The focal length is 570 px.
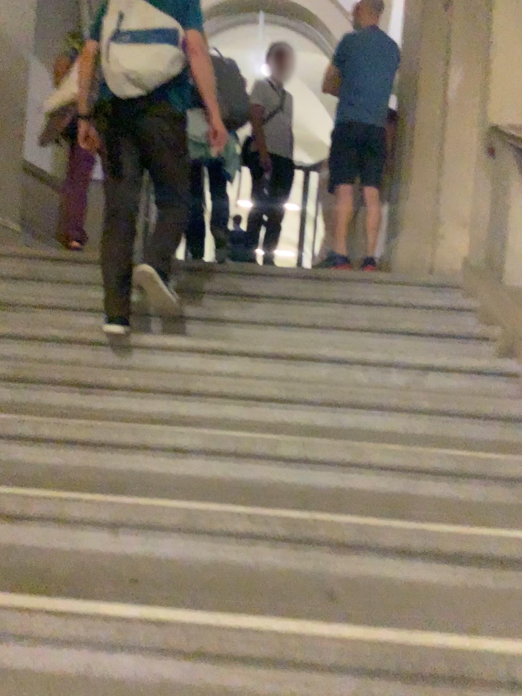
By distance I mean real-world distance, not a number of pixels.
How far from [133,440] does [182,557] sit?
57 cm

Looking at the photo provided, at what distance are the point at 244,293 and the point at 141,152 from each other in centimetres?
112

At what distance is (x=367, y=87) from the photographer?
3.49 metres

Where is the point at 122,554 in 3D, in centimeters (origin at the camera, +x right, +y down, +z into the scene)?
(-38, 59, 158)

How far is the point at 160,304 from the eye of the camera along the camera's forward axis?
7.90 feet

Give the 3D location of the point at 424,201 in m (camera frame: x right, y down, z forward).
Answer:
(1.08, -0.92, 3.78)

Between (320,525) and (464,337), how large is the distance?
1631 millimetres

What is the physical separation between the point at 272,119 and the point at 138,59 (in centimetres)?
198

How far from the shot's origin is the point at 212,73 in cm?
361

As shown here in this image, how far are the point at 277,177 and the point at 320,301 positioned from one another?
4.76ft

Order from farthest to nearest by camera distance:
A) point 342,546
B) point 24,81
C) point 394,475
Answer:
point 24,81 → point 394,475 → point 342,546

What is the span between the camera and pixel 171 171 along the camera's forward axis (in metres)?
2.46

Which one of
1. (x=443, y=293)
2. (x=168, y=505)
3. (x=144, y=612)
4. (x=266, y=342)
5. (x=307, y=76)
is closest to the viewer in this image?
(x=144, y=612)

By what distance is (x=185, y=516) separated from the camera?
1695mm

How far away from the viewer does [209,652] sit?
4.13 feet

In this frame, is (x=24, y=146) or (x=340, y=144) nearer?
(x=340, y=144)

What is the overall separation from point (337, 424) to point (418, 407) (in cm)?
38

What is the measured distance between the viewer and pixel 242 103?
3664 mm

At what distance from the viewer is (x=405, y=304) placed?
3250mm

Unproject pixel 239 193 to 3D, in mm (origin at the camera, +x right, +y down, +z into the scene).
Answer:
(-139, -987, 3848)

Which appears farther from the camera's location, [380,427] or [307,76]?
[307,76]

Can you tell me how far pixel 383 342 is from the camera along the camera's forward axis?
9.26 ft
